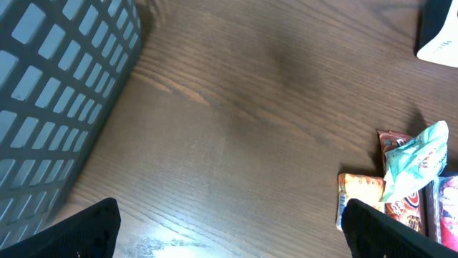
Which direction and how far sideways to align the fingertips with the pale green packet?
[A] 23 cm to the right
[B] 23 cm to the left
A
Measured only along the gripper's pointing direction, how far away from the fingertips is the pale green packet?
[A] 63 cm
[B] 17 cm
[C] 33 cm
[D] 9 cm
B
